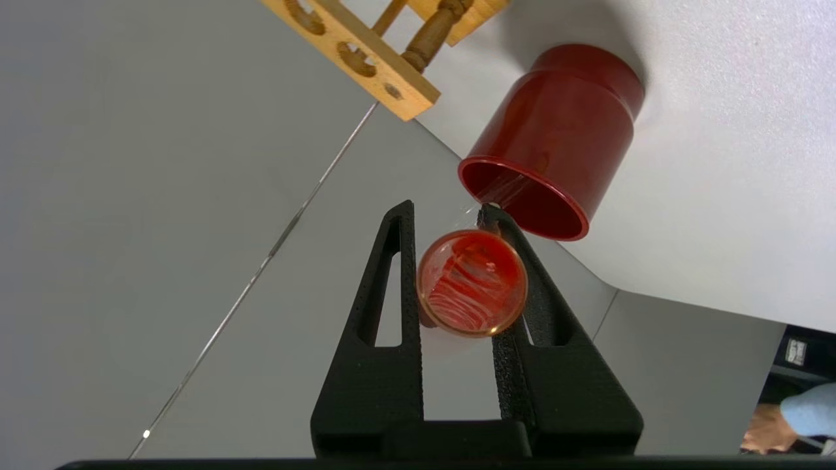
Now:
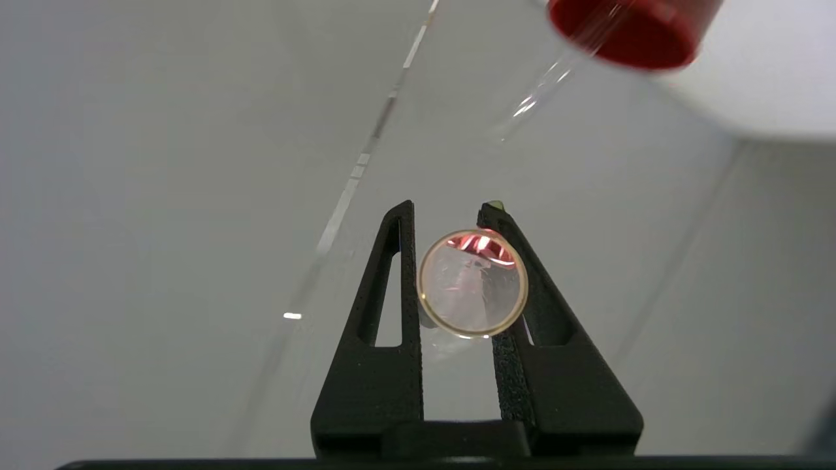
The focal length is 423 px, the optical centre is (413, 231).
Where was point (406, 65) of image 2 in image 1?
[321, 181]
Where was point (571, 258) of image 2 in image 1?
[466, 395]
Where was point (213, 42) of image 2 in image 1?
[104, 129]
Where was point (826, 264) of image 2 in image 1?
[683, 408]
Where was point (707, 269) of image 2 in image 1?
hidden
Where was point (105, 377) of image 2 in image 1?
out of view
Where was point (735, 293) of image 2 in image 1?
hidden
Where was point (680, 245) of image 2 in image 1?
hidden
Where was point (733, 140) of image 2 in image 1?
[609, 290]
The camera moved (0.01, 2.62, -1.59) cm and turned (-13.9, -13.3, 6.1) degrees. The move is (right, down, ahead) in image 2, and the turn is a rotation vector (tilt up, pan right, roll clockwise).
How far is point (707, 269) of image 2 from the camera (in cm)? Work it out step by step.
Same point in image 1: hidden, so can't triangulate
Depth by eye ≈ 56.1 cm
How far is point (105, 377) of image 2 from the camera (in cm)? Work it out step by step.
Same point in image 1: out of view, so can't triangulate
Depth by eye ≈ 44.5 cm
